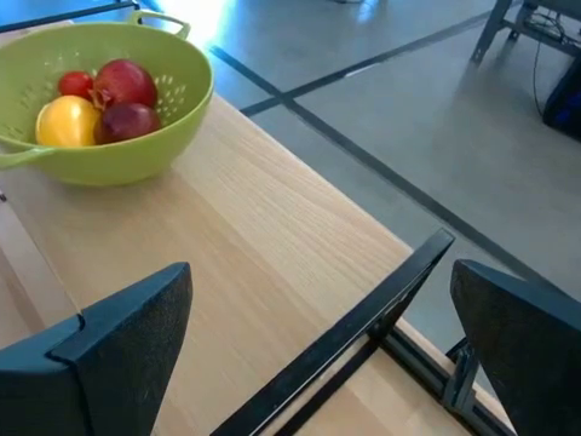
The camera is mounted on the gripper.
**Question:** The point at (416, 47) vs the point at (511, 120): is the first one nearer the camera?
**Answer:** No.

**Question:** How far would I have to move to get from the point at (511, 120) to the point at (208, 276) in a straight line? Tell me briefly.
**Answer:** I get 2.49 meters.

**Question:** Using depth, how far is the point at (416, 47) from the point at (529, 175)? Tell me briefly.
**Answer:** Straight line: 1.28 meters.

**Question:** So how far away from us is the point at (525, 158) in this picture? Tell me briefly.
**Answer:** It's about 2.05 meters away.

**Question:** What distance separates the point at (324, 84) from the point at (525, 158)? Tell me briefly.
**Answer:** Around 1.17 meters.

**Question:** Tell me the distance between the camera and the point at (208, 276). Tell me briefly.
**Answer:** Somewhere near 0.25 meters.

